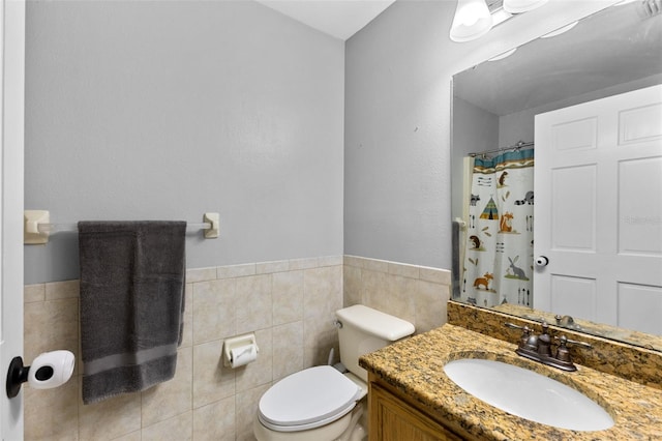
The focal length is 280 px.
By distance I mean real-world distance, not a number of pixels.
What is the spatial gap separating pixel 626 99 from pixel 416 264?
93 centimetres

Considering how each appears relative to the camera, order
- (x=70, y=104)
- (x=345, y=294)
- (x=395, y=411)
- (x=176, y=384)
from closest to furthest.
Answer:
(x=395, y=411) < (x=70, y=104) < (x=176, y=384) < (x=345, y=294)

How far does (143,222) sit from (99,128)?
0.40 metres

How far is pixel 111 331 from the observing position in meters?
1.05

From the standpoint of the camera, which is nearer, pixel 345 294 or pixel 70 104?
pixel 70 104

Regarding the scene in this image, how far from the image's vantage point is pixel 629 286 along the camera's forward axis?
2.69 ft

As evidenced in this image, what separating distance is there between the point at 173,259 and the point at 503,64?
157cm

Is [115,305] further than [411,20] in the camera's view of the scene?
No

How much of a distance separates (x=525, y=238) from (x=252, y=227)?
1.23 meters

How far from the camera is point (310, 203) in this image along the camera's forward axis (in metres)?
1.69

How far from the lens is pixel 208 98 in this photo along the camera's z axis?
134 centimetres

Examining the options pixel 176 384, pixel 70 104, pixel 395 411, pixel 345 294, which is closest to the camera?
pixel 395 411

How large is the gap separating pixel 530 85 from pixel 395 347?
1092 millimetres

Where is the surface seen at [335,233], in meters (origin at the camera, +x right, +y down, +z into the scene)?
(0.03, 0.08, 1.81)

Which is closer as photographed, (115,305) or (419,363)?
(419,363)

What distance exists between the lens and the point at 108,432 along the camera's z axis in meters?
1.10

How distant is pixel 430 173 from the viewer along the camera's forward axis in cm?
133

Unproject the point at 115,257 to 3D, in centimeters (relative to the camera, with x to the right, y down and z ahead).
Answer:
(-83, 14, 107)

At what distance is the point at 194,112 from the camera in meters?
1.30

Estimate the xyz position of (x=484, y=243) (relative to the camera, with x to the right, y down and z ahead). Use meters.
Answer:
(0.65, 0.10, 1.17)

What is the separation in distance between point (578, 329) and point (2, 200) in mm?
1562

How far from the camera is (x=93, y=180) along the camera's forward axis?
43.0 inches

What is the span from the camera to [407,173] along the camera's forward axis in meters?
1.44
